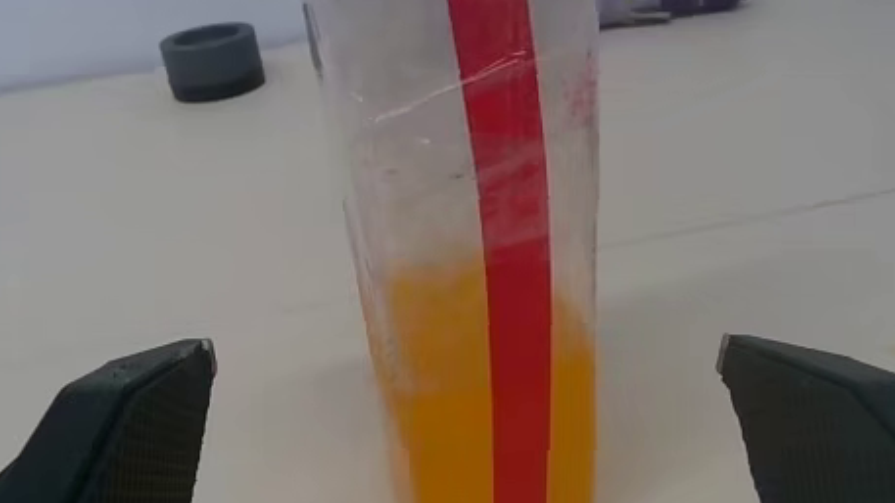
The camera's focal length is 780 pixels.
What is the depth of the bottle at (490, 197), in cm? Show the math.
Physical size ≈ 4.5 cm
Endpoints: (343, 200), (598, 195)
Size in pixels = sqrt((598 - 343)^2 + (200 - 195)^2) = 255 px
Depth = focal length * physical size / size in pixels = 780 * 4.5 / 255 = 13.8 cm
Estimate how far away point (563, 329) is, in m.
0.147
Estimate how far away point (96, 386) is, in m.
0.080
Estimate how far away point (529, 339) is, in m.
0.146
